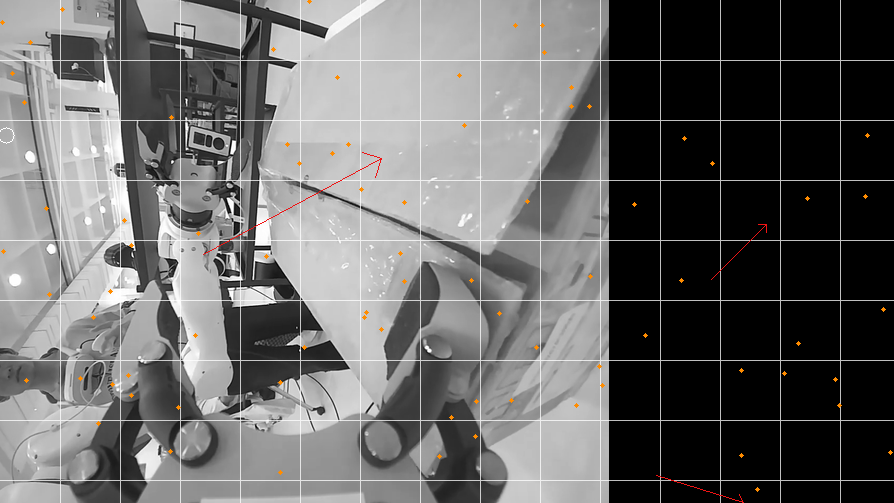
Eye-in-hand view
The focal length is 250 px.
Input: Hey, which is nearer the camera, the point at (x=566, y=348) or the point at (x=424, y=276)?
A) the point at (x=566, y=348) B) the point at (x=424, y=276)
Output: B
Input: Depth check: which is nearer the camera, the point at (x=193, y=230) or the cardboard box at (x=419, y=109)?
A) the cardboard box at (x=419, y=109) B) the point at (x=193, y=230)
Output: A
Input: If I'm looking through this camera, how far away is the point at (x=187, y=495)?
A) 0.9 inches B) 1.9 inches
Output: B
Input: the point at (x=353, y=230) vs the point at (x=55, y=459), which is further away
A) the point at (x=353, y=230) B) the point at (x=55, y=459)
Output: B
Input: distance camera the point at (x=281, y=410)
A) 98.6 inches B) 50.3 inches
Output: B
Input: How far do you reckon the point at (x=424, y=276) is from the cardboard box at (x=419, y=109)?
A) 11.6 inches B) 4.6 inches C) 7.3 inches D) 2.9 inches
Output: D
